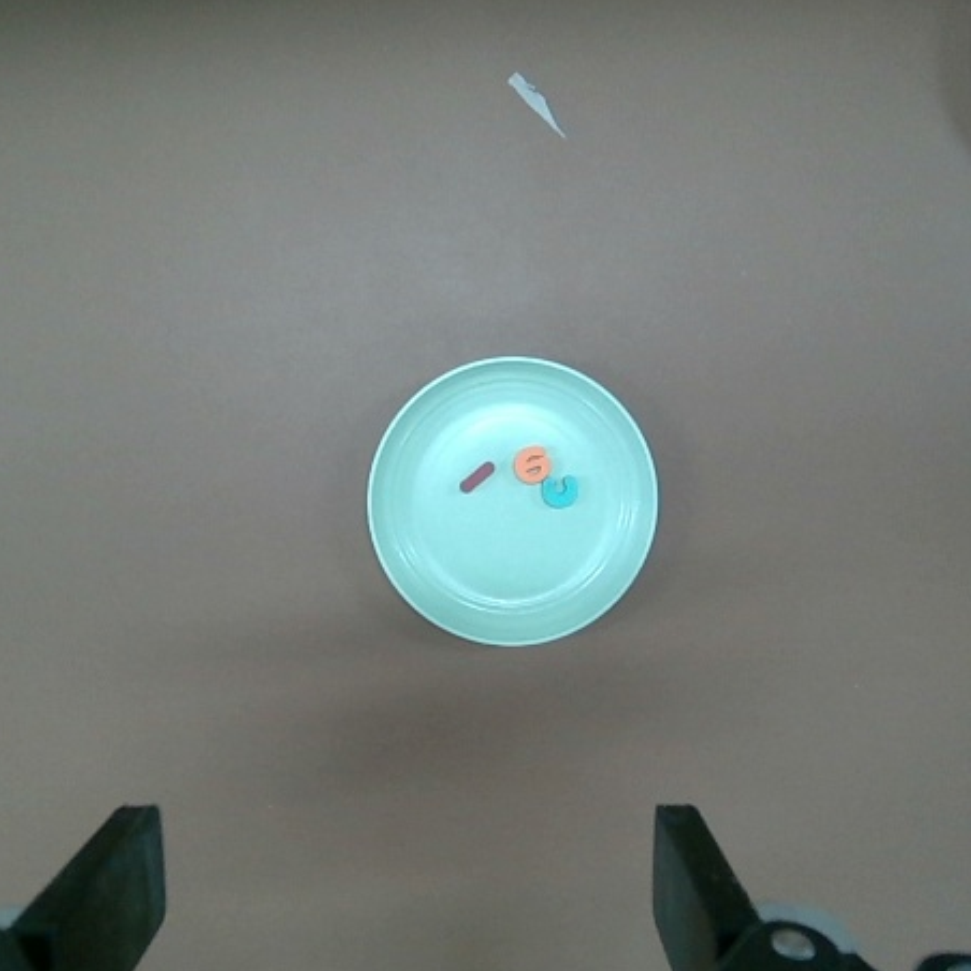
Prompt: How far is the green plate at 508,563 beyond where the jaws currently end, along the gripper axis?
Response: Roughly 424 millimeters ahead of the tips.

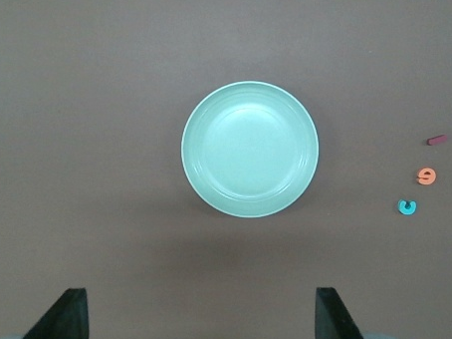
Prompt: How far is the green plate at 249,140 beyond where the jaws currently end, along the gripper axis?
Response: Roughly 412 millimeters ahead of the tips.

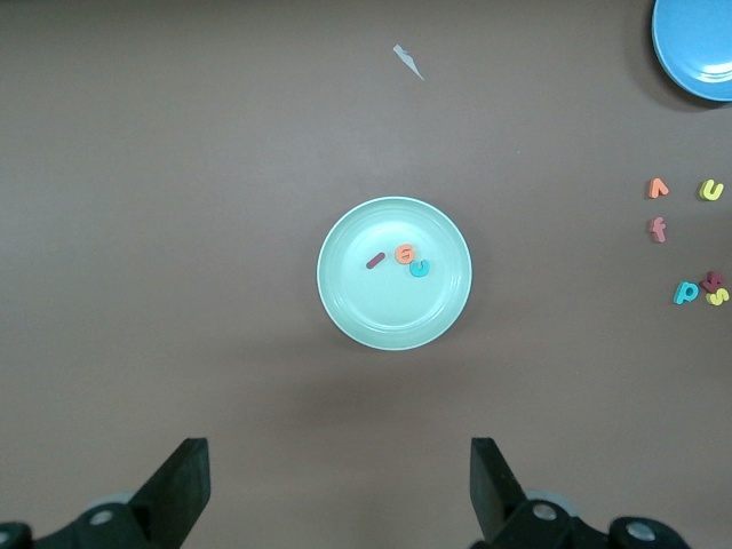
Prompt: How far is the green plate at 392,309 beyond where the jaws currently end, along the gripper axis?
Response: Roughly 424 millimeters ahead of the tips.

